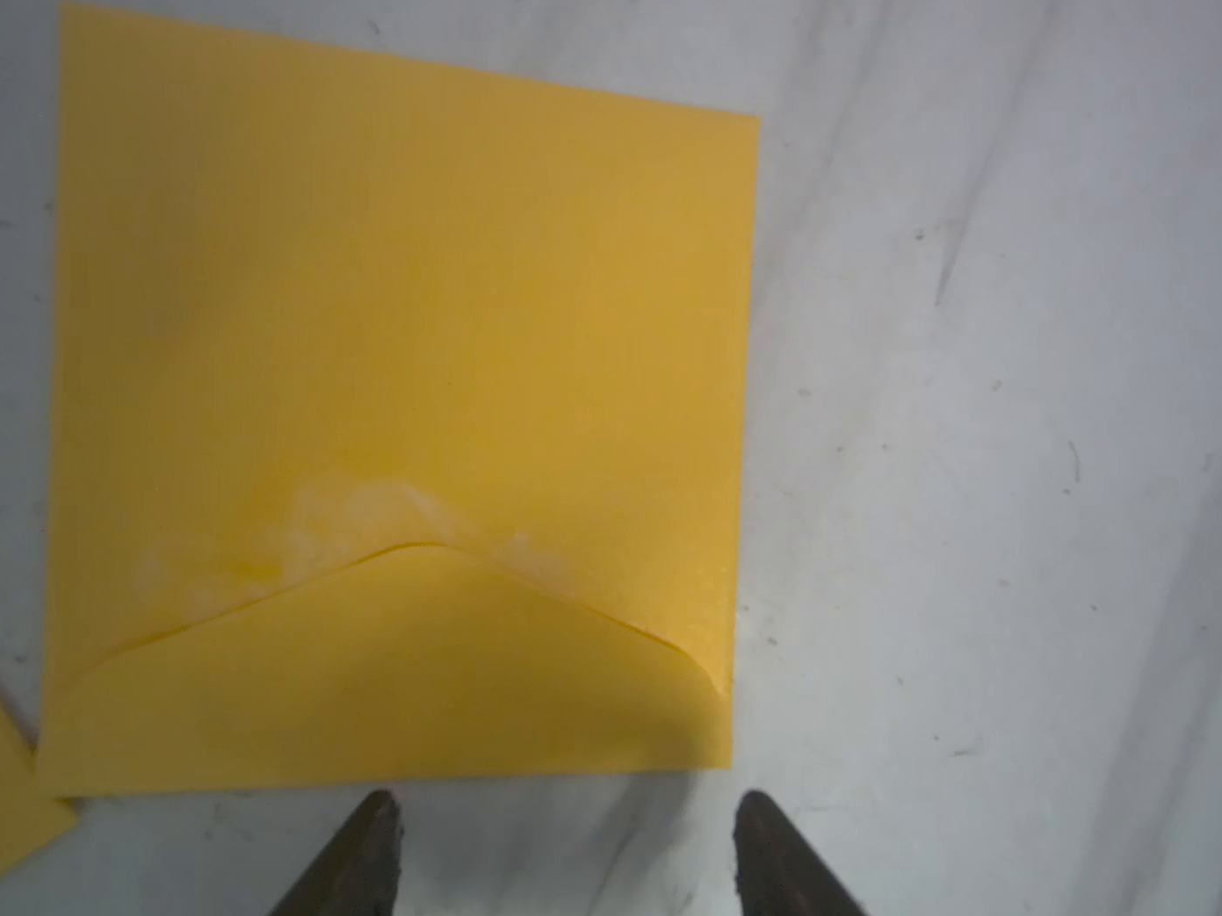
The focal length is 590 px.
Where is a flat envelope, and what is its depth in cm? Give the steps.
Position in the image: (402, 336)
Endpoints: (52, 399), (742, 419)
Span in the image = √((742 - 52)² + (419 - 399)²) = 690 px
Actual span ≈ 11.1 cm
Depth = focal length · actual span / span in the image = 590 · 11.1 / 690 = 9.5 cm
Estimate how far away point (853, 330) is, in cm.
11.2
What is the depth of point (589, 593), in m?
0.104
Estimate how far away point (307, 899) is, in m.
0.071
